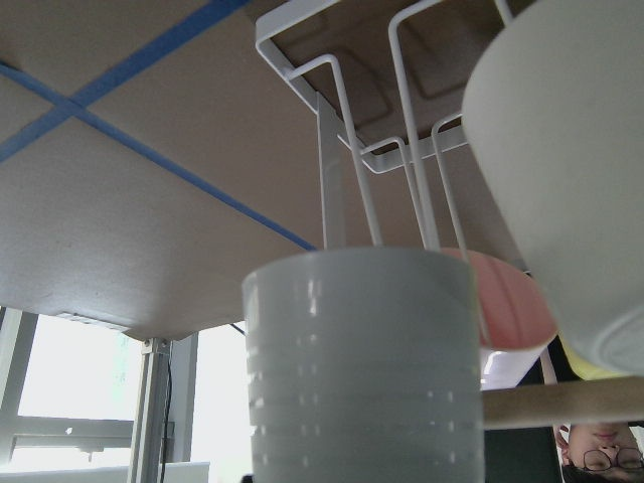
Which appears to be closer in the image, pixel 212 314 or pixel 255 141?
pixel 255 141

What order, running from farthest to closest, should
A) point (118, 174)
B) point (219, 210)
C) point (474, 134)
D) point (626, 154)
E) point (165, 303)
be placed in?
1. point (165, 303)
2. point (219, 210)
3. point (118, 174)
4. point (474, 134)
5. point (626, 154)

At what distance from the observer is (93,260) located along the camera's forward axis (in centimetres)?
45.6

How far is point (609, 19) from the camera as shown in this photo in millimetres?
108

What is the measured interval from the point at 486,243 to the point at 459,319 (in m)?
0.38

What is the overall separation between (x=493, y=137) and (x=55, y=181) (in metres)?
0.31

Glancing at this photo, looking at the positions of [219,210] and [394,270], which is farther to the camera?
[219,210]

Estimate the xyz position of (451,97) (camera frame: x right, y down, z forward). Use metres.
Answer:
(0.073, -0.082, 0.266)

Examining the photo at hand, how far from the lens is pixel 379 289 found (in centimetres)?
9.8

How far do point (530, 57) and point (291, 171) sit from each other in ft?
0.72

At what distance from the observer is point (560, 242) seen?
10.5 centimetres

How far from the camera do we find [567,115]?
0.11m

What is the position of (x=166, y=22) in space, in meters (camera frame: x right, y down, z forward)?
(-0.072, -0.099, 0.213)

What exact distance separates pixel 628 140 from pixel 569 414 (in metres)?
0.10

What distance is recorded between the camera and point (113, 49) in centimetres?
22.6

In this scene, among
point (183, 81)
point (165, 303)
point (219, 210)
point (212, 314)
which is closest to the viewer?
point (183, 81)

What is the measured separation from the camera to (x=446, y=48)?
0.765 ft

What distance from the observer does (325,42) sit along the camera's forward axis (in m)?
0.23

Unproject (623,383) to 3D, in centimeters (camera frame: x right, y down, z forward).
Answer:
(9.6, 4.6, 14.9)

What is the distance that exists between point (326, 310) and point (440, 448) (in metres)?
0.04

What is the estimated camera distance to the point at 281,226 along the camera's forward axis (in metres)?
0.41

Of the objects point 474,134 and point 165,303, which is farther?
point 165,303

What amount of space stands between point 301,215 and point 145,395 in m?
0.47
